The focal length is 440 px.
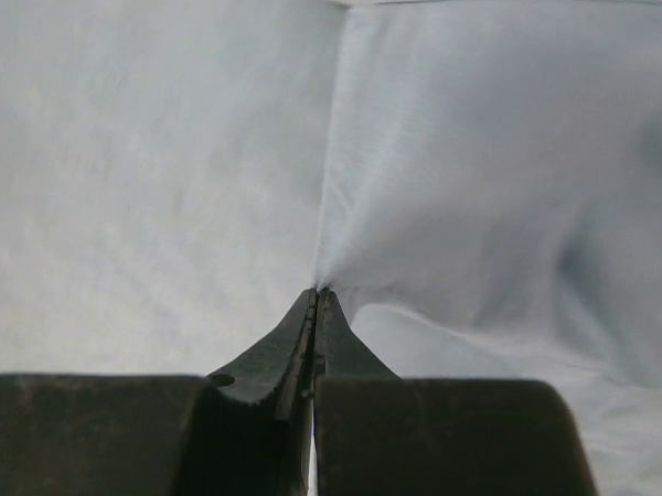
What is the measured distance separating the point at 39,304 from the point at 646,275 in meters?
0.317

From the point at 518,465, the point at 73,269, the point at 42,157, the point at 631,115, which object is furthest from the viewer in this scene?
the point at 73,269

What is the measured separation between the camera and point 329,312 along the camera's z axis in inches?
4.62

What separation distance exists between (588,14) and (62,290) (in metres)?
0.283

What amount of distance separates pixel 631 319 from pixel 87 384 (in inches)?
8.94

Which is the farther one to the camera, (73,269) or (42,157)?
(73,269)

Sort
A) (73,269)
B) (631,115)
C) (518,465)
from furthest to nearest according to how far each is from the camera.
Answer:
(73,269)
(631,115)
(518,465)

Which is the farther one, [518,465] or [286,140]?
[286,140]

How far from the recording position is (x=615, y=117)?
16.6cm

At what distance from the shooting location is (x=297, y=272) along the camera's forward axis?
0.218 meters

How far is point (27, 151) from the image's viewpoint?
0.692 ft

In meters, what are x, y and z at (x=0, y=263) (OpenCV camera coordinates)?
(-0.187, 0.009, 0.244)

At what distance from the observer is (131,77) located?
18.8cm

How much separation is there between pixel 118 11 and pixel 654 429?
1.042ft

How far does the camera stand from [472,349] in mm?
219

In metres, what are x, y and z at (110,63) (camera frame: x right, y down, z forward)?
(-0.095, -0.080, 0.187)

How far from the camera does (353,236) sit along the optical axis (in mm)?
199

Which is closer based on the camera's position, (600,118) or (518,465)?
(518,465)

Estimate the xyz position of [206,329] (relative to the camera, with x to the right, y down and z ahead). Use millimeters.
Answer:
(-69, 45, 242)

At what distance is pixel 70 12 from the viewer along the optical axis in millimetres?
180

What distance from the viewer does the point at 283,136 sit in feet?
0.620

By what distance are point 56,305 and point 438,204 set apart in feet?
0.727

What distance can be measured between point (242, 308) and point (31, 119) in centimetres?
13.5
